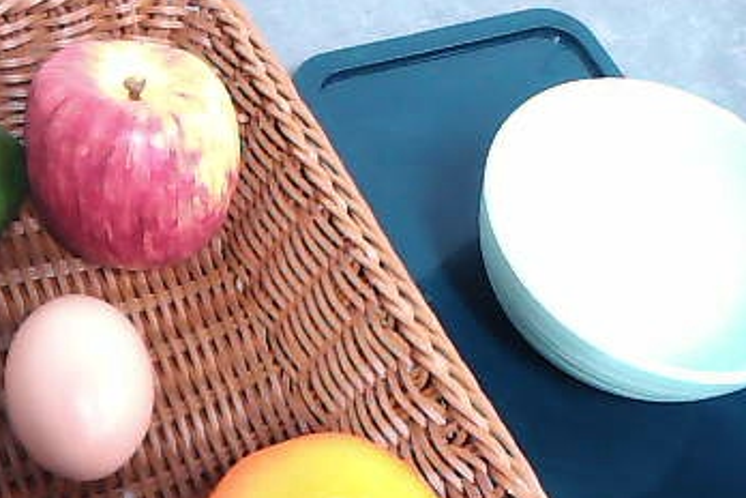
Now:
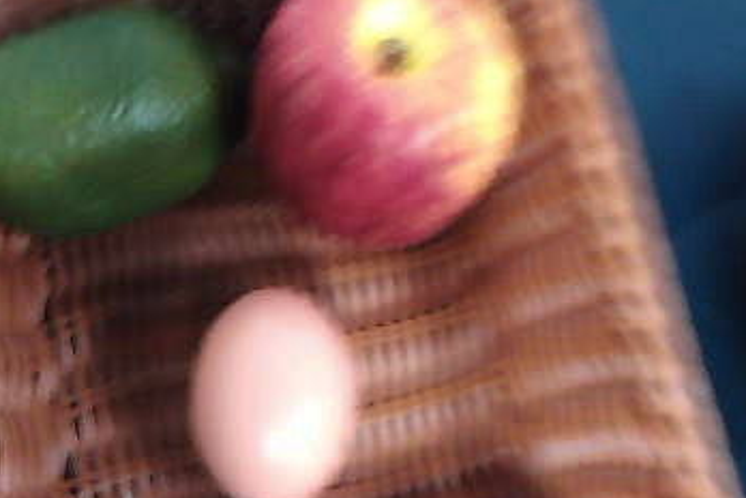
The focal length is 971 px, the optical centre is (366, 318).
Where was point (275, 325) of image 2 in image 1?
[76, 320]
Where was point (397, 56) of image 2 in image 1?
[139, 86]
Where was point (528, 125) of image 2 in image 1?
[261, 151]
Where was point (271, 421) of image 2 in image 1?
[80, 387]
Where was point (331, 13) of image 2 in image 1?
[80, 62]
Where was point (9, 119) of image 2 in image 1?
out of view
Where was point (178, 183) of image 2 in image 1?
out of view
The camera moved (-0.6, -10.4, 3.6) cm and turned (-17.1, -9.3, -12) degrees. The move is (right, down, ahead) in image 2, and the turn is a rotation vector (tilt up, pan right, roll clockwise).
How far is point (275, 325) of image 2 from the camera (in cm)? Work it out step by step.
In image 1: (76, 320)
Lens distortion: small
Corrected for the turn = (76, 320) rotated by (17.1, 9.3, 12) degrees = (267, -18)
Shift in y = -18 - 325 = -343 px
Pixels from centre = -18 - 318 = -336 px
Depth = (focal length * move down - pixels from centre * move ahead) / shift = (971 * (-10.4) - (-336) * 3.6) / (-343) = (-10098.4 - (-1209.6)) / (-343) = -8888.8 / (-343) = 25.9 cm
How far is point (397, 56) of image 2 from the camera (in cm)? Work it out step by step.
In image 1: (139, 86)
Lens distortion: small
Corrected for the turn = (139, 86) rotated by (17.1, 9.3, 12) degrees = (373, -276)
Shift in y = -276 - 56 = -332 px
Pixels from centre = -276 - 318 = -594 px
Depth = (focal length * move down - pixels from centre * move ahead) / shift = (971 * (-10.4) - (-594) * 3.6) / (-332) = (-10098.4 - (-2138.4)) / (-332) = -7960 / (-332) = 24.0 cm
